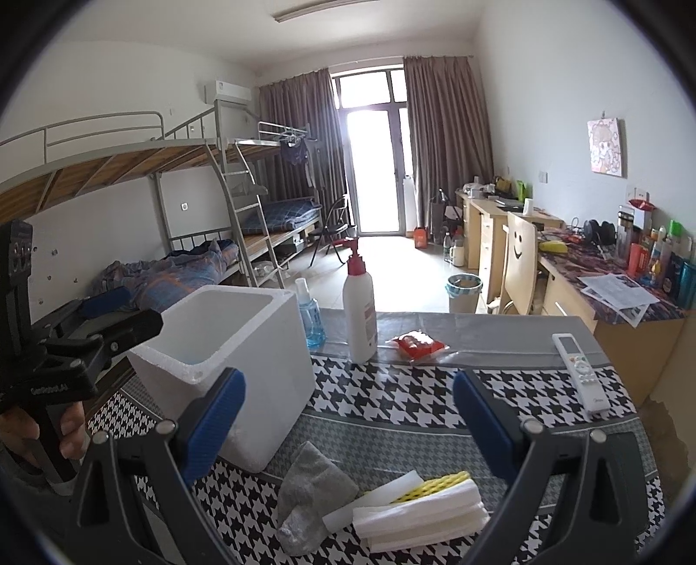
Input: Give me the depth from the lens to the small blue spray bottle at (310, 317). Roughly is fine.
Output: 0.5 m
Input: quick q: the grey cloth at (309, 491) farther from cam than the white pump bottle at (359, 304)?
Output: no
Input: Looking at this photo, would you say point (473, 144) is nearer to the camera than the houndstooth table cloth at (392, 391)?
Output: no
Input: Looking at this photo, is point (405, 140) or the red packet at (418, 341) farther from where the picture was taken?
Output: point (405, 140)
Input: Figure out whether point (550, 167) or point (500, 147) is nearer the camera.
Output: point (550, 167)
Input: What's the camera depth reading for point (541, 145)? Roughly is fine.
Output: 1.4 m
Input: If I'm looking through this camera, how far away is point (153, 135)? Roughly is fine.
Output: 1.8 m
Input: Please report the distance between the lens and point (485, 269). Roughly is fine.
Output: 1.8 m
